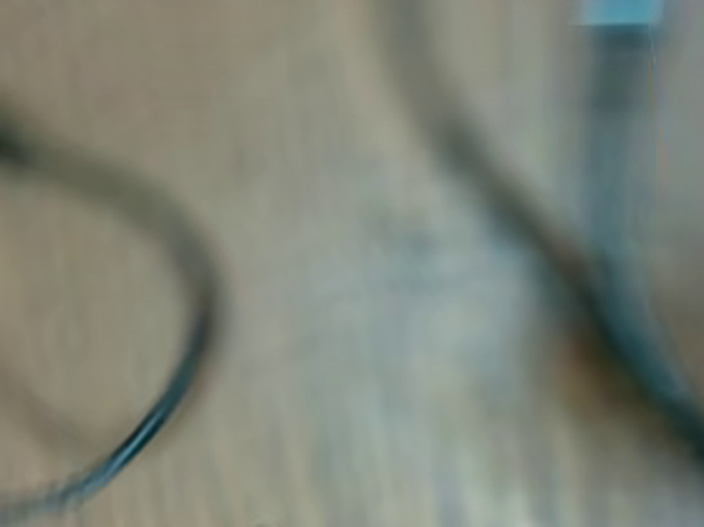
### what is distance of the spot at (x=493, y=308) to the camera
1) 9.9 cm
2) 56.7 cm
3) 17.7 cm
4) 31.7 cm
3)

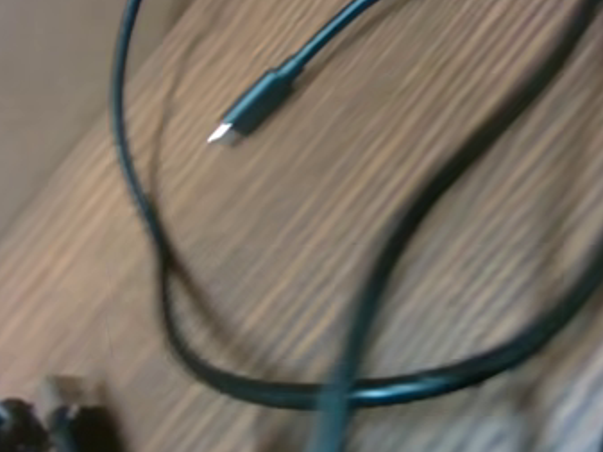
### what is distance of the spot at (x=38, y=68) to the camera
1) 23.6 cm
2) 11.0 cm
1)

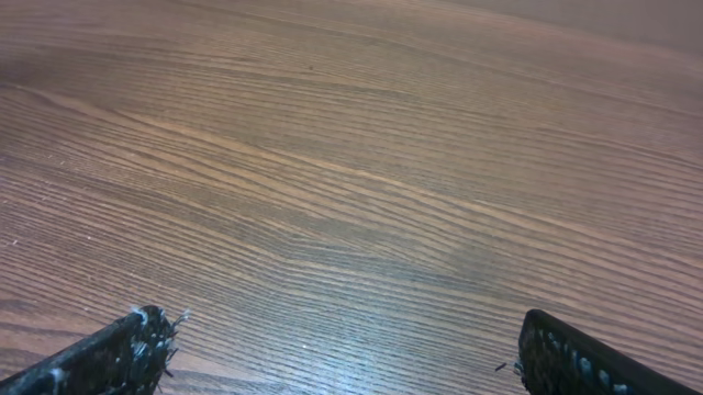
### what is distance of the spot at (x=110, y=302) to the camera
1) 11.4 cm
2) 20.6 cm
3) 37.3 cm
2)

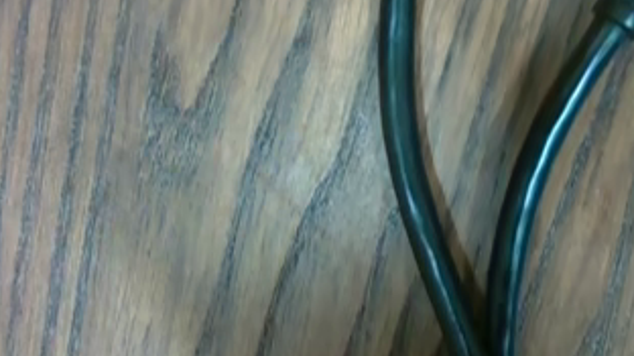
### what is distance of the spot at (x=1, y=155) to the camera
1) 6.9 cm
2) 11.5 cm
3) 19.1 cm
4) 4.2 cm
2)

